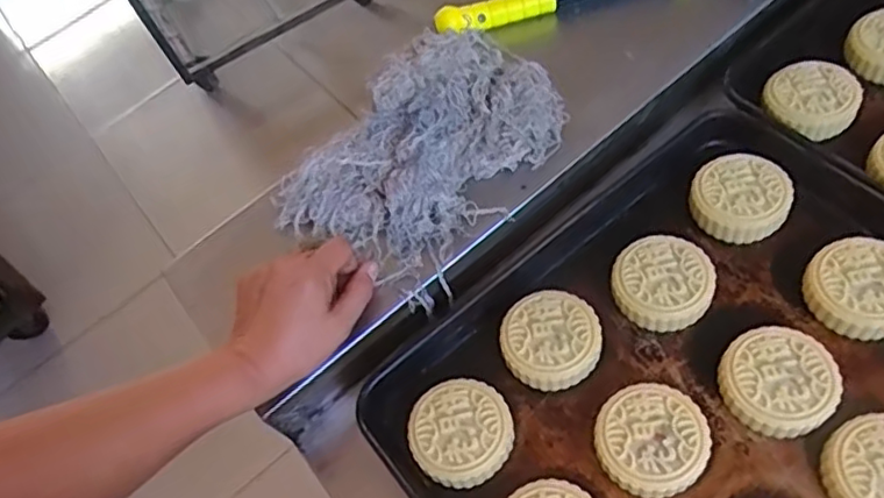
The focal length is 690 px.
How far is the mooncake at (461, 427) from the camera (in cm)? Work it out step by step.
Edge pixels: (461, 378), (461, 489)
Physical span ≈ 7.7 cm
Apparent span = 489 − 378 = 111 px
Depth = focal length × physical span ÷ apparent span = 690 × 7.7 ÷ 111 = 47.9 cm
